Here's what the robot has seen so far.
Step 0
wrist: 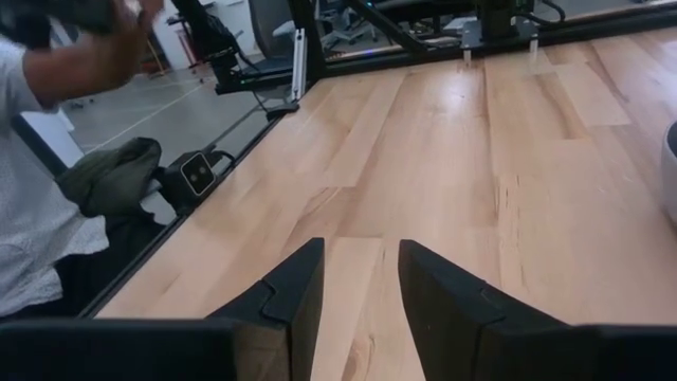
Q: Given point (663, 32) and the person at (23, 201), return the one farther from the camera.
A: the person at (23, 201)
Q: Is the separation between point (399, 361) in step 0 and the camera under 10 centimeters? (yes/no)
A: no
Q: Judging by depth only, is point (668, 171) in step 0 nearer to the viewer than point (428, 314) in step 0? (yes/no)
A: no
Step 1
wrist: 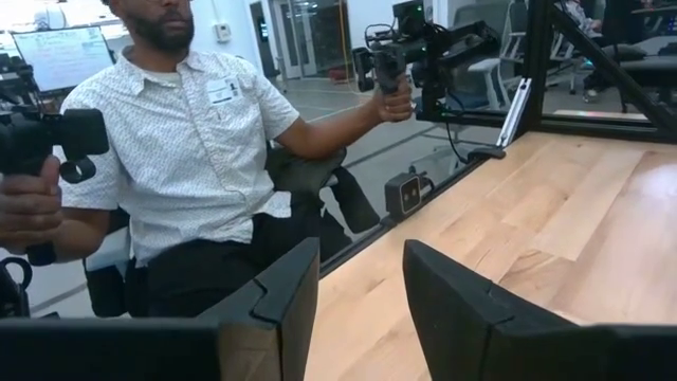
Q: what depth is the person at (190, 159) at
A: Around 71.6 centimeters.
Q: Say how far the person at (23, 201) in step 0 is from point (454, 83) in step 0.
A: It's about 80.6 centimeters.
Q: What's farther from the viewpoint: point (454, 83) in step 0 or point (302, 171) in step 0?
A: My answer is point (454, 83) in step 0.
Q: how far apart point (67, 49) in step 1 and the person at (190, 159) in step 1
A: roughly 272.1 centimeters
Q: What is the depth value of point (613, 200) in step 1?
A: Depth: 44.0 centimeters.
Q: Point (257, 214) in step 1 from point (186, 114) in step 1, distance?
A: My estimate is 28.4 centimeters.
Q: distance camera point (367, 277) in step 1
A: Roughly 38.0 centimeters.
